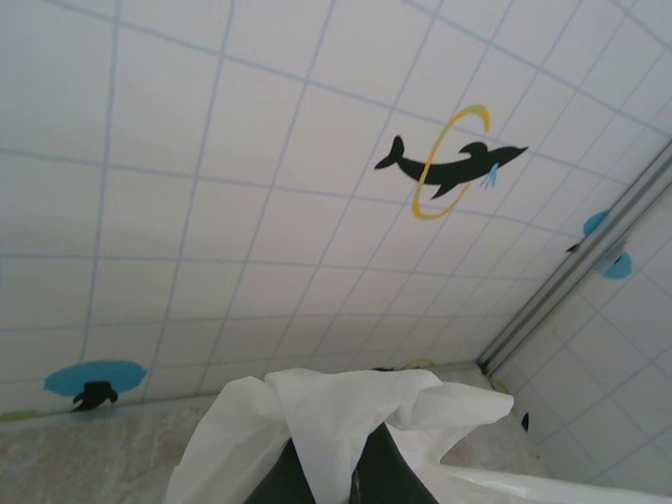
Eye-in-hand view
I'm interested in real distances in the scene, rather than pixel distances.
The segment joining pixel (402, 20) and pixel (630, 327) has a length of 0.551m.
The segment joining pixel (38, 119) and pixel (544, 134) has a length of 0.450m.
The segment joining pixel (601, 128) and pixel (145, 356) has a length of 0.560m.
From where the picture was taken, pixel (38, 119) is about 0.249m away.
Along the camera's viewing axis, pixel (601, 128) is 0.466m out.
